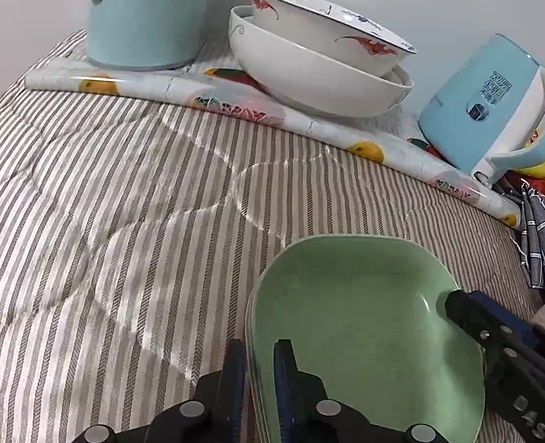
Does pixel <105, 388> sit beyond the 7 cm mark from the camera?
Yes

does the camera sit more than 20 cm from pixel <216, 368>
No

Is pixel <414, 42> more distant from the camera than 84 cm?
No

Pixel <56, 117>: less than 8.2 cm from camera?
No

